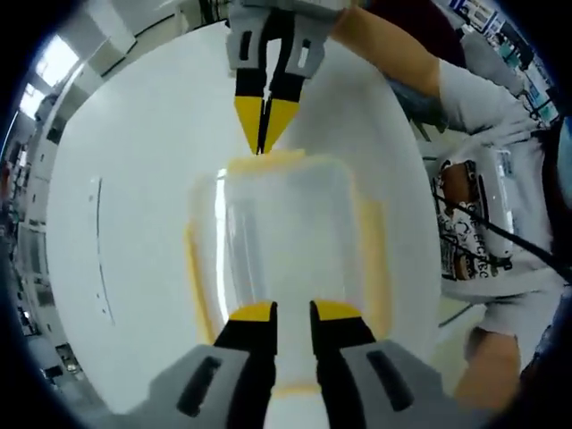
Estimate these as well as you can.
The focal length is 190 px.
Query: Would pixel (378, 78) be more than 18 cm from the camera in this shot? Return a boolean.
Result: true
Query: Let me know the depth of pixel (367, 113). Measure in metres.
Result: 0.231 m
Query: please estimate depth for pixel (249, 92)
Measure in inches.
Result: 4.5 in
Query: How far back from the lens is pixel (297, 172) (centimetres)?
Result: 21.9 cm
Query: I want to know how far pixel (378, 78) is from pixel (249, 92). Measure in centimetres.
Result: 27.2 cm
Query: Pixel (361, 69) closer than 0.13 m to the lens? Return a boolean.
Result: false
